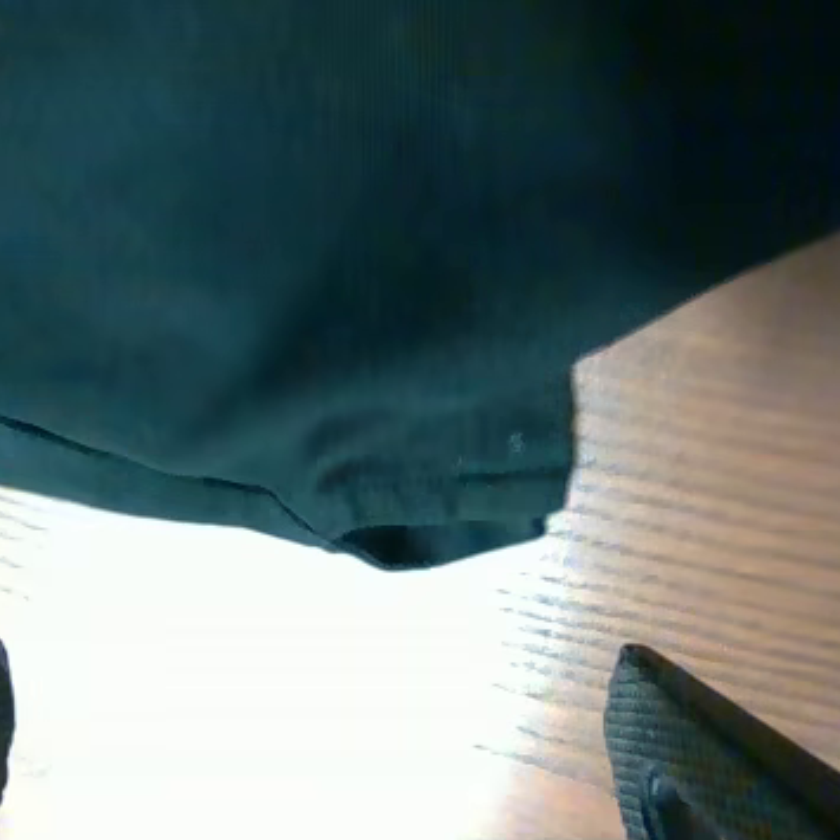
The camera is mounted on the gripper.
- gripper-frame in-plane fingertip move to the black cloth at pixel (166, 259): Left by 1.0 inches, up by 1.6 inches
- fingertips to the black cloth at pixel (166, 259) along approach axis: 2.6 inches
